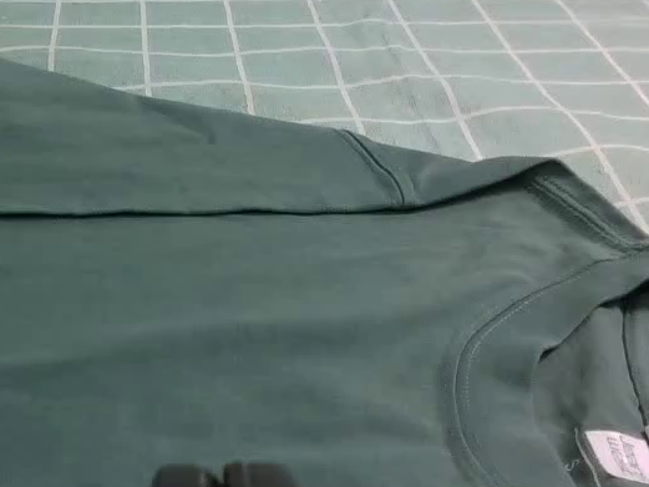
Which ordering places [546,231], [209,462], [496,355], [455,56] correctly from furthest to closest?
[455,56], [546,231], [496,355], [209,462]

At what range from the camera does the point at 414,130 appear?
0.533 m

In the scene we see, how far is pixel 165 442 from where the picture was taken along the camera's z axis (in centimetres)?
34.5

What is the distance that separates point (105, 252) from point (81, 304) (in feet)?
0.109

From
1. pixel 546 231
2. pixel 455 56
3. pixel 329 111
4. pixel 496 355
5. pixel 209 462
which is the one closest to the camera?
pixel 209 462

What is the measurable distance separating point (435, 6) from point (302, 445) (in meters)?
0.382

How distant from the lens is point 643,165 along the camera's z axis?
1.712 feet

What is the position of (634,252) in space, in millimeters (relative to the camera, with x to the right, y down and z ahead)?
(116, 3, 448)

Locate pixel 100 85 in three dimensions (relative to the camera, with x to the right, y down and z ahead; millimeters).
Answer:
(-109, -78, 546)

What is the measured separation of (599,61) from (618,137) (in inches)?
3.34

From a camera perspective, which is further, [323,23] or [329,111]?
[323,23]

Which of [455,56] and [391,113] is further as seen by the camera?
[455,56]

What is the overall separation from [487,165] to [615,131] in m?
0.084

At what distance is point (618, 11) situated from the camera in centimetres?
67.8

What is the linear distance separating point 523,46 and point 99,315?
0.327 meters

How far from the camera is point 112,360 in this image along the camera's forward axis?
0.373m

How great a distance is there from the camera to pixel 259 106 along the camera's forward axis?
21.26 inches

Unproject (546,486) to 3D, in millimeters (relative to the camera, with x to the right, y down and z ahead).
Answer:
(65, 72, 344)

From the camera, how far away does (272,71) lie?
1.887 ft

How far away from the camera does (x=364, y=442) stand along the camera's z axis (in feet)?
1.158

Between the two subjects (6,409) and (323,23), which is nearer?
(6,409)

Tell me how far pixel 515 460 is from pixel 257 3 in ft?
1.248

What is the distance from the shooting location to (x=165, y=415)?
0.355 m
